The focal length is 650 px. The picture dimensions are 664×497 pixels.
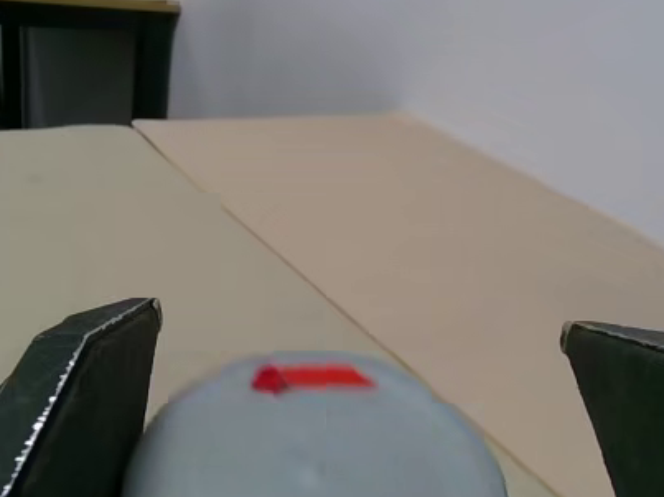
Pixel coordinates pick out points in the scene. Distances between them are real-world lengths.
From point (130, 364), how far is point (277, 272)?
1.220 feet

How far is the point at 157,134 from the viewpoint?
0.65 metres

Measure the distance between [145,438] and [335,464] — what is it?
0.083 feet

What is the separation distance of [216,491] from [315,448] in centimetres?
1.2

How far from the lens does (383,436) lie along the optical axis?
0.07m

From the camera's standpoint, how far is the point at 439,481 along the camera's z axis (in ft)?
0.24

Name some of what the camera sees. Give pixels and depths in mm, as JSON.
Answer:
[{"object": "lid", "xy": [313, 486], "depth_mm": 67}]

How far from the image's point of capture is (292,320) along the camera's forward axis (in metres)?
0.40

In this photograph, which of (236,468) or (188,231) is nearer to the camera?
(236,468)

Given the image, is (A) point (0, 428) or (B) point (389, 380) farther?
(B) point (389, 380)

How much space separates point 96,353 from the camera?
7.1 centimetres

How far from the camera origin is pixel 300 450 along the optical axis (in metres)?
0.07

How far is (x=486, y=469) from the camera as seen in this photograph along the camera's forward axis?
0.08 meters

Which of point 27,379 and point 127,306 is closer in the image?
point 27,379

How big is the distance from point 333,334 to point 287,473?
0.33m

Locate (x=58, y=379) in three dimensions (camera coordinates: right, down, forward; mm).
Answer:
(-28, 13, 65)

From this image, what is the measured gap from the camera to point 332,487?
6.7 cm

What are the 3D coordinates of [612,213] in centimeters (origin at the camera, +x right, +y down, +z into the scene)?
(28.8, -3.6, 67.3)
